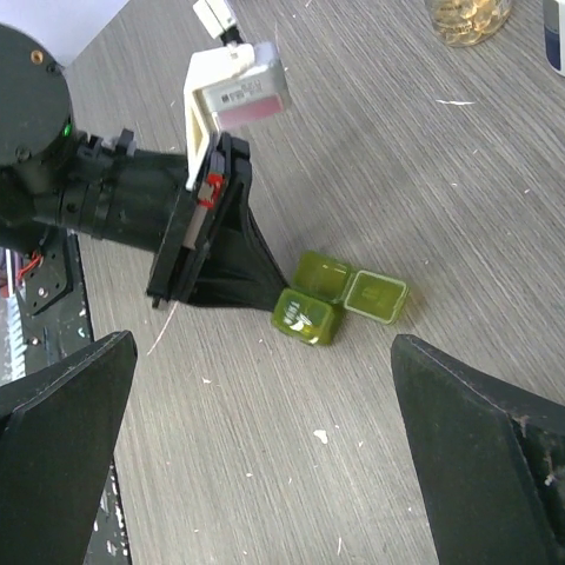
the bottle at [460, 22] side relative to gripper (left/right):
right
remaining stroke from the jaw tips to the bottle at [460, 22] (cm):
24
